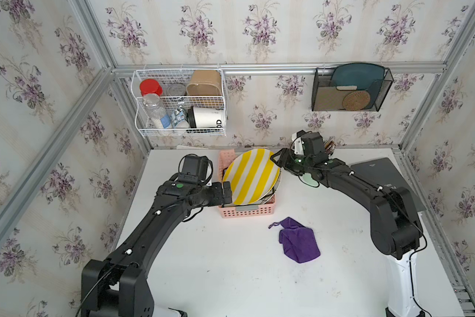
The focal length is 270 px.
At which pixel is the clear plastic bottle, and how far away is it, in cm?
(153, 108), 87.6 cm
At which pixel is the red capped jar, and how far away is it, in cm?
(146, 86), 93.3 cm
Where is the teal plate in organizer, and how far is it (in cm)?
(347, 76), 93.9 cm
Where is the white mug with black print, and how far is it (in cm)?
(197, 116), 95.0 cm
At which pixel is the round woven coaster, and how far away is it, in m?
(353, 100), 0.991 m
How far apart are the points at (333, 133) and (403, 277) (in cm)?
75.0
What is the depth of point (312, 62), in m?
0.98
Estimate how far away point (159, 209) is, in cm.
54.1
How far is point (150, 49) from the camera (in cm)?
93.3
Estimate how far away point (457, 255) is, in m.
0.95
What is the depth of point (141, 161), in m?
1.22
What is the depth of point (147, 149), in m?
1.24
